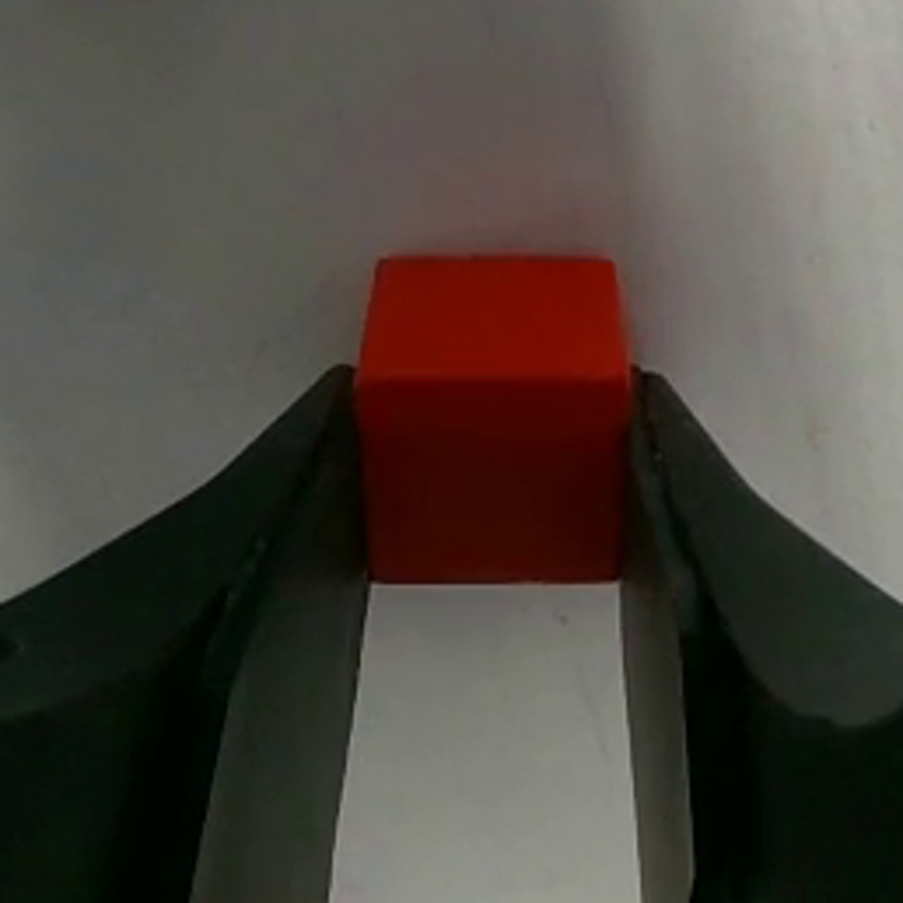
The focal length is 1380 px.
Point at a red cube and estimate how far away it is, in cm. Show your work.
Location: (498, 376)
Edges: (495, 257), (495, 579)
Apparent size = 579 - 257 = 322 px
True size ≈ 3.3 cm
Depth = focal length · true size / apparent size = 1380 · 3.3 / 322 = 14.1 cm
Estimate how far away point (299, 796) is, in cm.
9.7
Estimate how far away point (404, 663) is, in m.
0.172
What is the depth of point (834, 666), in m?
0.074
